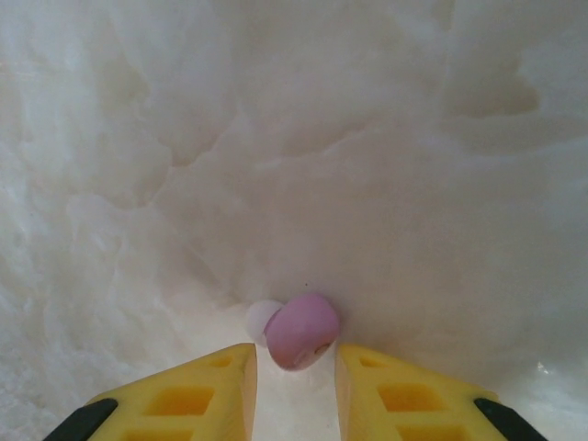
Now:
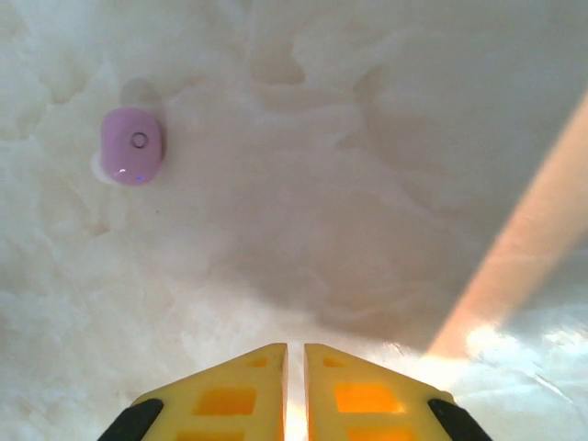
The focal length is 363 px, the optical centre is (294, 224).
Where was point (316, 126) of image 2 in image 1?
[552, 166]
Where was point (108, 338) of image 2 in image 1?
hidden
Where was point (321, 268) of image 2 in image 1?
[551, 350]
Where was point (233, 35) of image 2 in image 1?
[420, 60]
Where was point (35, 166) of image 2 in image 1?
[154, 234]
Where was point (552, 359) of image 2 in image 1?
out of view
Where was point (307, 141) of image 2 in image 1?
[535, 187]
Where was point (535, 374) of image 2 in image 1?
out of view
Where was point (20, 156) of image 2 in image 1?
[137, 224]
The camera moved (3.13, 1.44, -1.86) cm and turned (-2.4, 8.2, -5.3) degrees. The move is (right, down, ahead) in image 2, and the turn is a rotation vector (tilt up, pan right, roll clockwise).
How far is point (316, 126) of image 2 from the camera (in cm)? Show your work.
Same point in image 1: (552, 166)
Lens distortion: small
Corrected for the turn = (552, 166) rotated by (2.4, -8.2, 5.3) degrees = (486, 176)
Disparity in x = 486 − 316 = 170 px
Pixels from centre = 486 − 294 = 192 px
Depth = (focal length × move right − pixels from centre × move ahead) ÷ disparity = (363 × 3.13 − 192 × (-1.86)) ÷ 170 = (1136.19 − (-357.12)) ÷ 170 = 1493.31 ÷ 170 = 8.8 cm
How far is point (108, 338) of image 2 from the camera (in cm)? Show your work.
Same point in image 1: hidden, so can't triangulate
Depth ≈ 14.6 cm
